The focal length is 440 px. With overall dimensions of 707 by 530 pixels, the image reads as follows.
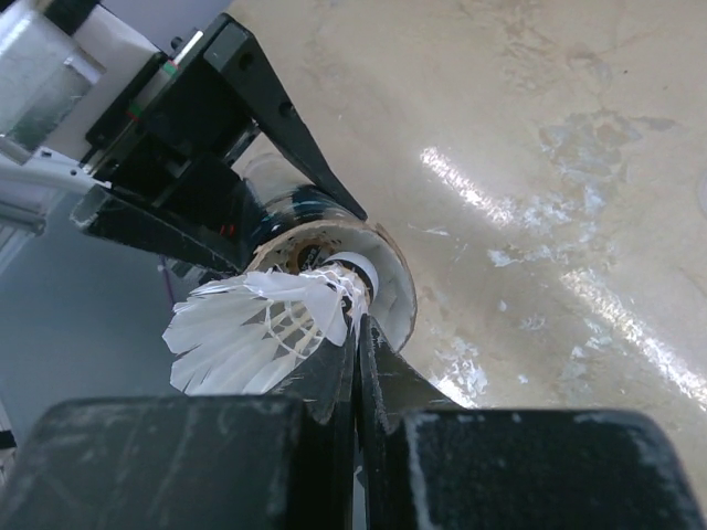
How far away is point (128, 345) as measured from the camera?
579 mm

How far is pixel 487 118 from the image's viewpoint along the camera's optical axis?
460mm

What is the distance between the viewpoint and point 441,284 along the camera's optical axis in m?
0.447

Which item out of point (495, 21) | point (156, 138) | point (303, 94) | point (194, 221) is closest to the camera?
point (156, 138)

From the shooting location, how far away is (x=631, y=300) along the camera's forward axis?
1.253 feet

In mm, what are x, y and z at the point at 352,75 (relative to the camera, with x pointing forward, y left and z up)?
(533, 12, 242)

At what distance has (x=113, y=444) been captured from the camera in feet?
0.104

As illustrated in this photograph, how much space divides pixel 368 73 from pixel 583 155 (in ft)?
0.873

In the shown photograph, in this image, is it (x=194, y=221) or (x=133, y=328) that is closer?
(x=194, y=221)

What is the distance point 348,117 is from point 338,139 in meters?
0.029

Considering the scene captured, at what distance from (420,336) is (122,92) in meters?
0.341

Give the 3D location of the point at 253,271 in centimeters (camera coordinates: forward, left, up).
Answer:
(15.6, 3.9, 0.0)

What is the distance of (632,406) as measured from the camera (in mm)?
368

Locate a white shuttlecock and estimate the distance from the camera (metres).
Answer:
[260, 329], 0.148 metres

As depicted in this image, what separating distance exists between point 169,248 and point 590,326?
1.163 ft

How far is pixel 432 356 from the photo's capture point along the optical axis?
17.23 inches

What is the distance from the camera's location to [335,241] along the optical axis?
0.161 m

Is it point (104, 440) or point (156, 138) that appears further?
point (156, 138)
